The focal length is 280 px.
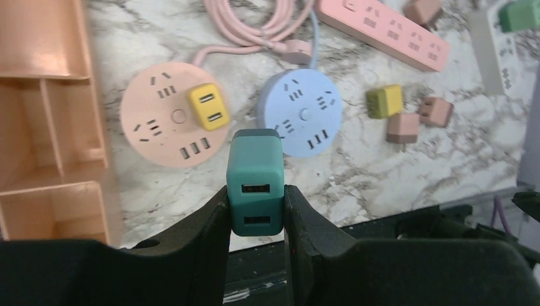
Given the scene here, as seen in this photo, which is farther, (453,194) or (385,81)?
(453,194)

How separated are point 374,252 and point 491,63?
0.587 m

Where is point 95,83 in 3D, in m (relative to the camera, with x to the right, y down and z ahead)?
(-0.156, -0.065, 0.241)

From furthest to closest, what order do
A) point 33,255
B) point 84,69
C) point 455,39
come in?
point 455,39, point 84,69, point 33,255

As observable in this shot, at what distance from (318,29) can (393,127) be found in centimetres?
18.9

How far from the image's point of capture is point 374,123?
16.47 inches

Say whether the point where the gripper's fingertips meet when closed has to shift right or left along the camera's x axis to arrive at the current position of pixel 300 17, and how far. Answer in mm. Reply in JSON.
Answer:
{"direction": "right", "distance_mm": 39}

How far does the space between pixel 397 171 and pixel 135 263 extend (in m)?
0.473

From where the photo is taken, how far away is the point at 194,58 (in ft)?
0.959

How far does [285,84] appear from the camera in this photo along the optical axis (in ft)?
1.047

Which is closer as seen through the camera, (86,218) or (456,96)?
(86,218)

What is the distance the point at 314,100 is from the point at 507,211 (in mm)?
588

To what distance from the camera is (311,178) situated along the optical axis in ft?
1.293

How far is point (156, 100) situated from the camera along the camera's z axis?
0.270 meters

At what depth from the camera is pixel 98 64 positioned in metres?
0.269

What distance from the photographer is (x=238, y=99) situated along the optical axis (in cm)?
33.1

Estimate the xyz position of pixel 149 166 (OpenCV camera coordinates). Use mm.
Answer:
(-138, 11, 307)

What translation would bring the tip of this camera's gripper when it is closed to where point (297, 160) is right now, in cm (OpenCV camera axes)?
(4.2, -1.2, 23.0)

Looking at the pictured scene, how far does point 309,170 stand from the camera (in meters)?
0.390

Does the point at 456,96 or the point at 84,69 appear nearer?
the point at 84,69

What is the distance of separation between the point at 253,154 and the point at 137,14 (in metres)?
0.239

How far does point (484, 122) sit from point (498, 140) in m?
0.070

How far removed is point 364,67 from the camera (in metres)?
0.391

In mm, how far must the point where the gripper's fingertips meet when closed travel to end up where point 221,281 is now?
54

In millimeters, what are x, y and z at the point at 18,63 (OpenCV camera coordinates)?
(-210, -77, 226)

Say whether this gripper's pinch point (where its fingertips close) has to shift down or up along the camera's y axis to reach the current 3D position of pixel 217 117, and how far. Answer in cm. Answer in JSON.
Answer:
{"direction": "up", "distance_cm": 5.4}

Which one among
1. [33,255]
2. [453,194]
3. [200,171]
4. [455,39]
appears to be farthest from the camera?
[453,194]
